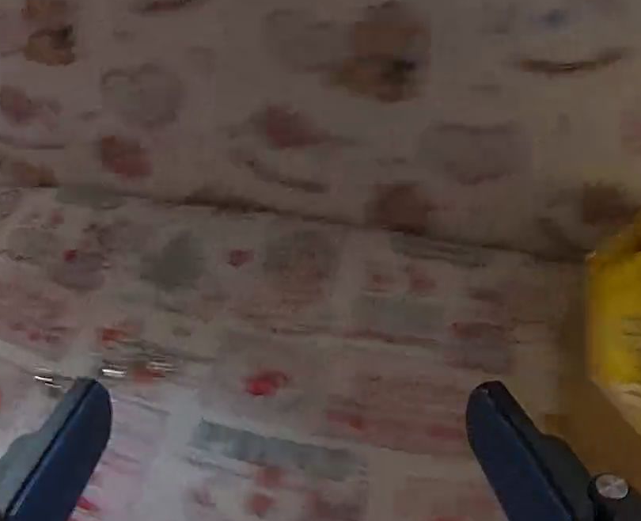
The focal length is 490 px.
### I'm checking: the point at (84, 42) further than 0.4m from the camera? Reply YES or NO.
NO

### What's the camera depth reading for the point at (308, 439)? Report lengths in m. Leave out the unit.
0.153

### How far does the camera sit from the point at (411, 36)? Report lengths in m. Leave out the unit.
0.139

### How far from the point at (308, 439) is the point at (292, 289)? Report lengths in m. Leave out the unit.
0.062

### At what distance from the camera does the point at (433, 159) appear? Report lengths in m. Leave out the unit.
0.175

